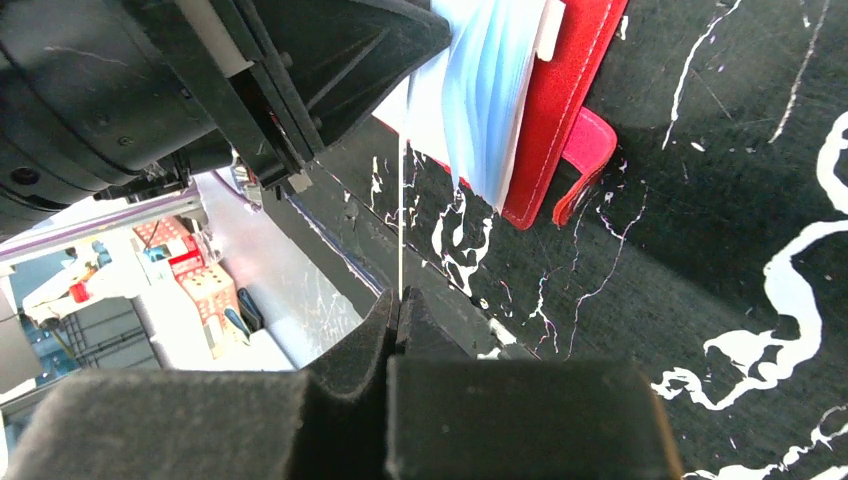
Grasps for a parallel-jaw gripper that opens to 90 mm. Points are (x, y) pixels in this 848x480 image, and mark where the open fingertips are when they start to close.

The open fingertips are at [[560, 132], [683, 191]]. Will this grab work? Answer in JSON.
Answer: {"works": true}

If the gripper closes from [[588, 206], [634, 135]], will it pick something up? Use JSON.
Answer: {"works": true}

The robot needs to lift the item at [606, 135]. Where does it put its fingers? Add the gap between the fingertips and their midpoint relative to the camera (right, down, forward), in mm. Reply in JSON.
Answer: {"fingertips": [[574, 154], [647, 197]], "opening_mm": 30, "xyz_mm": [64, -24, 149]}

